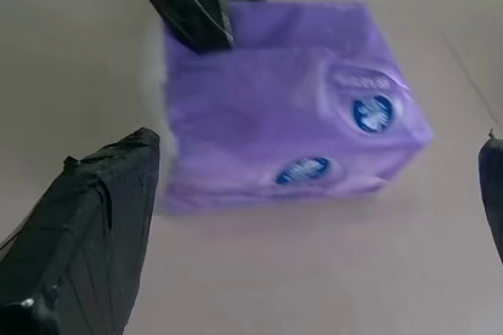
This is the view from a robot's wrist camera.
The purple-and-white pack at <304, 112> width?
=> about 11.1 cm
